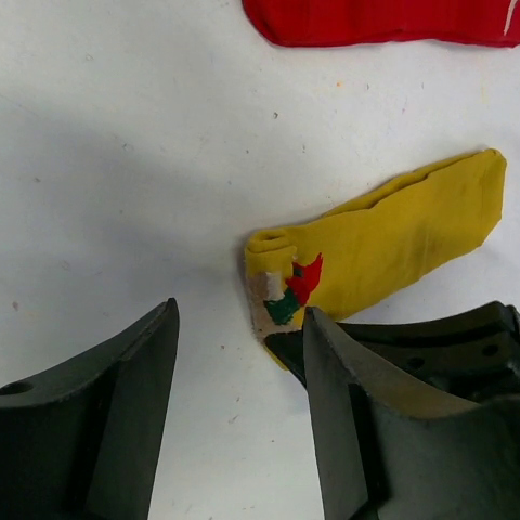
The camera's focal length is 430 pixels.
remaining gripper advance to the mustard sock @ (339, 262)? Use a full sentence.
Ignoring sideways offset, the mustard sock @ (339, 262) is ahead of the fingertips along the gripper's axis by 8.3 cm.
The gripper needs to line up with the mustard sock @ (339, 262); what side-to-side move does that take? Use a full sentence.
The left/right displacement of the mustard sock @ (339, 262) relative to the tool tip is 5.5 cm to the right.
